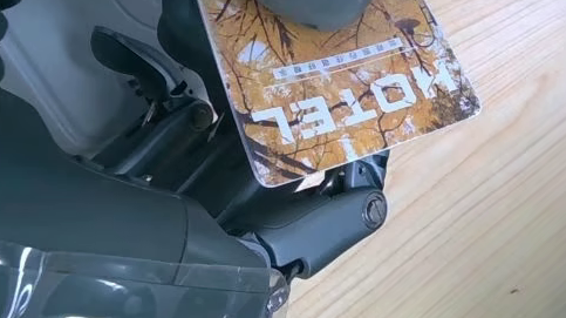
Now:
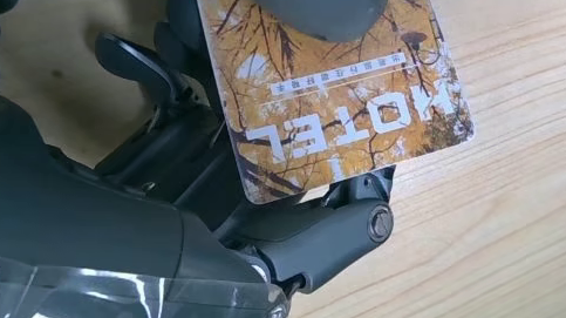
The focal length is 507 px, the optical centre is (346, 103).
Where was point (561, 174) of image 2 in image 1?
[441, 143]
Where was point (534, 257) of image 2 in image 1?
[439, 222]
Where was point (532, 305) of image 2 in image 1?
[449, 269]
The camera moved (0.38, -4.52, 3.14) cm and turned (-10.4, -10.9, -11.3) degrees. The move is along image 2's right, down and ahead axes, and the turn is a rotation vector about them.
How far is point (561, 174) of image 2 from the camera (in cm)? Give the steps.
In image 1: (441, 143)
Lens distortion: small
Corrected for the turn = (441, 143) rotated by (10.4, 10.9, 11.3) degrees = (544, 79)
Shift in y = 79 − 174 = -95 px
Pixels from centre = 79 − 103 = -24 px
Depth = (focal length × move down − pixels from centre × move ahead) ÷ shift = (507 × (-4.52) − (-24) × 3.14) ÷ (-95) = (-2291.64 − (-75.36)) ÷ (-95) = -2216.28 ÷ (-95) = 23.3 cm
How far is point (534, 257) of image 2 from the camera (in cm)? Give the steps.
In image 1: (439, 222)
Lens distortion: small
Corrected for the turn = (439, 222) rotated by (10.4, 10.9, 11.3) degrees = (522, 157)
Shift in y = 157 − 257 = -100 px
Pixels from centre = 157 − 103 = 54 px
Depth = (focal length × move down − pixels from centre × move ahead) ÷ shift = (507 × (-4.52) − 54 × 3.14) ÷ (-100) = (-2291.64 − 169.56) ÷ (-100) = -2461.2 ÷ (-100) = 24.6 cm
